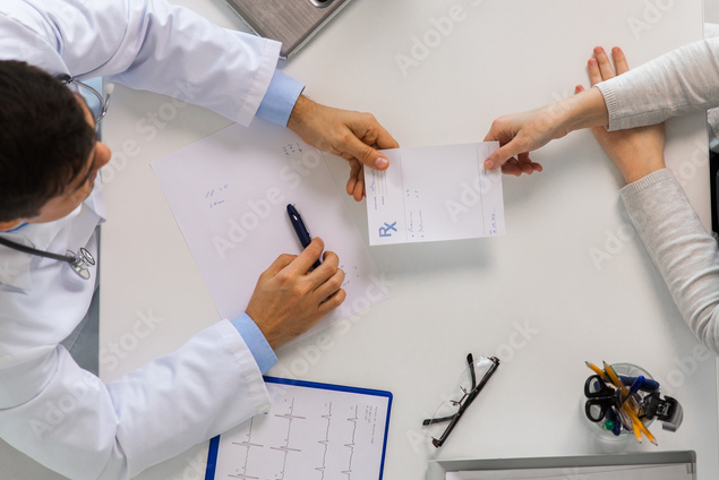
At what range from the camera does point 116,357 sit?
1.14 m

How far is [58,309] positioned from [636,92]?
0.93 m

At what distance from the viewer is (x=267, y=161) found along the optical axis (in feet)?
3.75

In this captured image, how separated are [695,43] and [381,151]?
0.52m

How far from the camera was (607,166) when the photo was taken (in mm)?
1137

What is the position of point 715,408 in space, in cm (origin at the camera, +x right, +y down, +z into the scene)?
(55, 26, 111)

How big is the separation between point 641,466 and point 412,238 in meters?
0.48

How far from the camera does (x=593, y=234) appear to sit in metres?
1.13

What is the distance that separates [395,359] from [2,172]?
62 cm

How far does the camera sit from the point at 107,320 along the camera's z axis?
1128 millimetres

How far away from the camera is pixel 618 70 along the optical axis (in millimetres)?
1125

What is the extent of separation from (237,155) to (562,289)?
0.56 meters

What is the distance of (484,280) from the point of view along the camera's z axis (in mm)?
1131

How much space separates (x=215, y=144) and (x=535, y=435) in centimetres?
68

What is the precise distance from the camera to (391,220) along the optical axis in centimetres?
110

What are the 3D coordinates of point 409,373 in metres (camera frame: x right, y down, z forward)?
(0.08, 0.21, 1.13)

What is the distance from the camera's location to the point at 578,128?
112 cm

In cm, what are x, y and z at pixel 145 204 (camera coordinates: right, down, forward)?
(-33, -6, 113)
